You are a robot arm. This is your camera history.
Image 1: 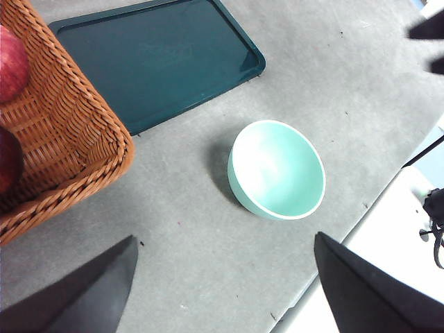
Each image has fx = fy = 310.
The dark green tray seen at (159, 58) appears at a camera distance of 41.0 cm.
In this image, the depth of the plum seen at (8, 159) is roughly 24.3 cm.
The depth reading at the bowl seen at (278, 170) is 42.3 cm.
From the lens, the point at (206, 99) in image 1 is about 41.3 cm away.
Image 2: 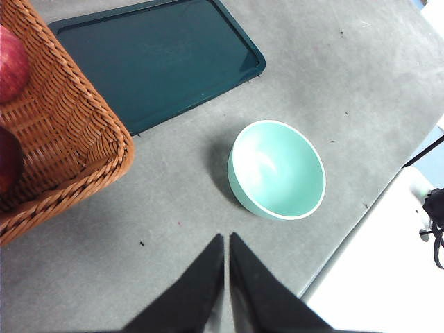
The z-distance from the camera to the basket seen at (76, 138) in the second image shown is 30.9 cm.
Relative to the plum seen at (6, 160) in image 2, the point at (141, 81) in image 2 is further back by 14.4 cm.
